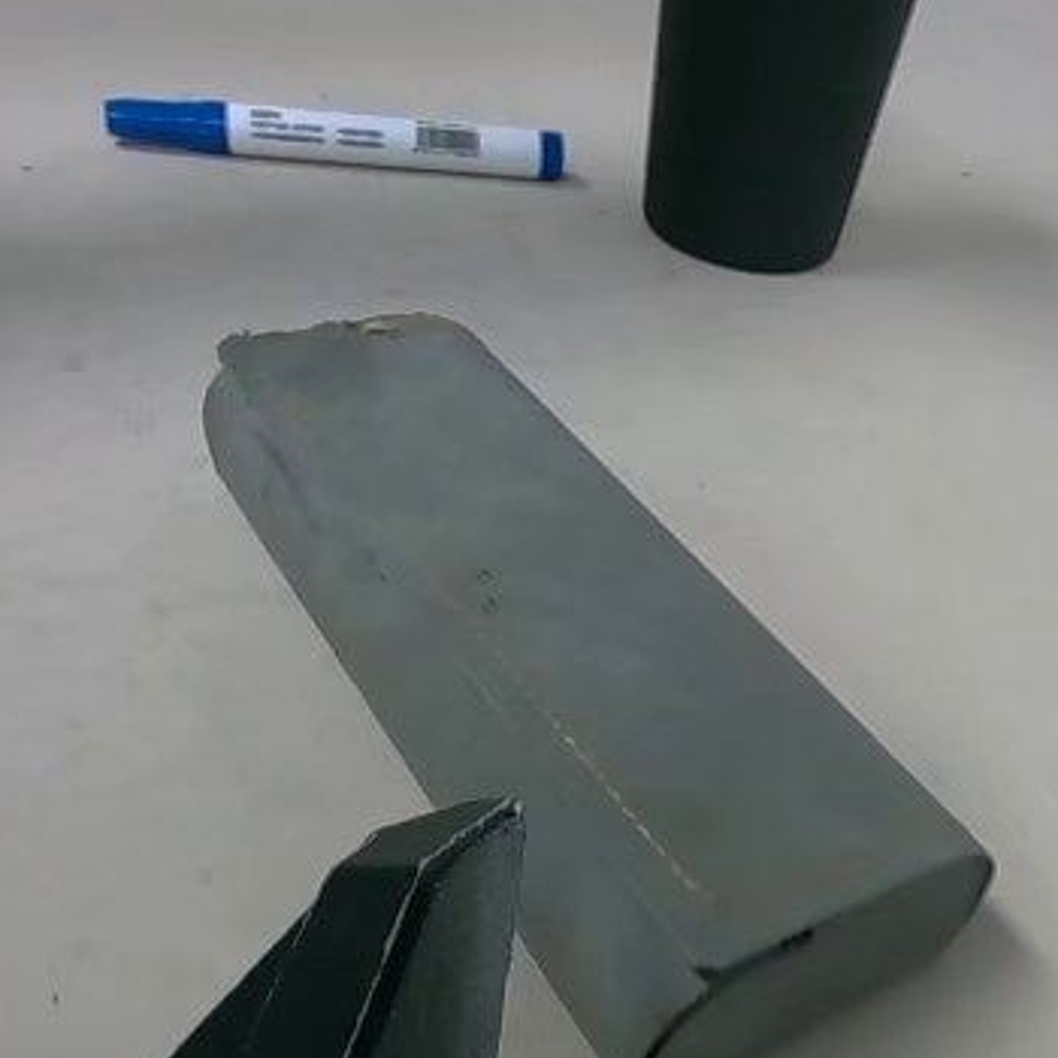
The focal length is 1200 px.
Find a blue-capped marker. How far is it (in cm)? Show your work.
Position in the image: (222, 128)
Endpoints: (105, 117), (563, 157)
Size in pixels = sqrt((563 - 105)^2 + (157 - 117)^2) = 460 px
Physical size: about 12.3 cm
Depth = focal length * physical size / size in pixels = 1200 * 12.3 / 460 = 32.1 cm
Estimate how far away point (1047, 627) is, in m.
0.236
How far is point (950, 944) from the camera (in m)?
0.179
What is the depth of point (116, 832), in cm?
16.7
